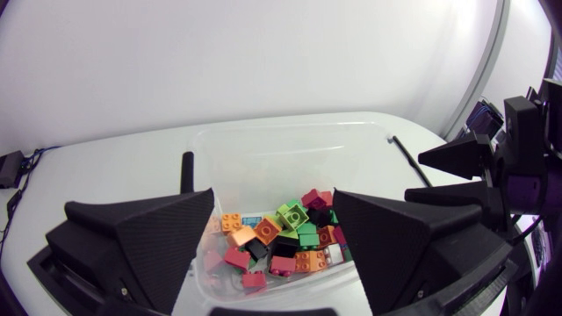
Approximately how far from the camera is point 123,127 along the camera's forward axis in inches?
16.44

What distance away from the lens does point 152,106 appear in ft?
1.369

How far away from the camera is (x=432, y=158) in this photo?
169mm

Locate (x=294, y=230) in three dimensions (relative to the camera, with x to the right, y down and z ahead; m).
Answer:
(0.032, 0.129, 0.275)

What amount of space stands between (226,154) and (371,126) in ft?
0.691

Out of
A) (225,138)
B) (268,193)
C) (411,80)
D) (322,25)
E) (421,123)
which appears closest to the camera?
(225,138)

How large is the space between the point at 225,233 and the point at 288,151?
0.167 meters

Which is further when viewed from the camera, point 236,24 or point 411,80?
point 411,80

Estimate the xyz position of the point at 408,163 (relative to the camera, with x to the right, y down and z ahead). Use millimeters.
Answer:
(186, 28, 225)

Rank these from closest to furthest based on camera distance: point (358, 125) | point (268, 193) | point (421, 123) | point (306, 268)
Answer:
point (306, 268), point (358, 125), point (268, 193), point (421, 123)

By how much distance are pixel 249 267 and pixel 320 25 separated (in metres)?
0.517

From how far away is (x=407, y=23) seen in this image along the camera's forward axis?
0.454 meters

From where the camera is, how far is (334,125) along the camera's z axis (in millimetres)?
260

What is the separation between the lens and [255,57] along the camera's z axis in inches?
16.89

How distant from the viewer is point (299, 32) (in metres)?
0.413

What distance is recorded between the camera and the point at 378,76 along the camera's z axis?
59.0 centimetres

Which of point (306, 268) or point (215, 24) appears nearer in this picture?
point (306, 268)

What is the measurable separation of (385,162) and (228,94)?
0.382 meters

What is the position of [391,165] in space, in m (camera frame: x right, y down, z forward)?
(0.175, 0.033, 0.257)

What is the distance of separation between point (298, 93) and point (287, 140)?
1.097 ft

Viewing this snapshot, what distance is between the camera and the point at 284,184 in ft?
0.958

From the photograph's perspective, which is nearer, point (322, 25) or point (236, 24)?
point (236, 24)

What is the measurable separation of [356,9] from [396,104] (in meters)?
0.502
